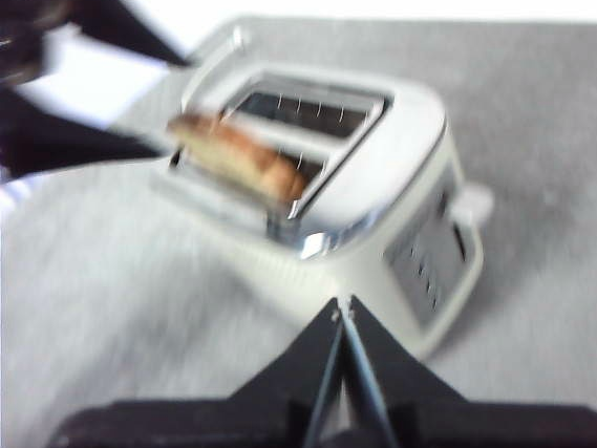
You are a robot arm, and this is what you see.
Please report the distance between the fingertips and the toaster at x=381, y=227. I need it in m. -> It measures 0.157 metres.
How much lateral travel brings the tool tip in line with the bread at x=220, y=148? I need it in m. -> Roughly 0.083 metres left for the bread at x=220, y=148.
How far does the hand have to reach forward to get level with the bread at x=220, y=148? I need it in m. -> Looks like 0.209 metres.
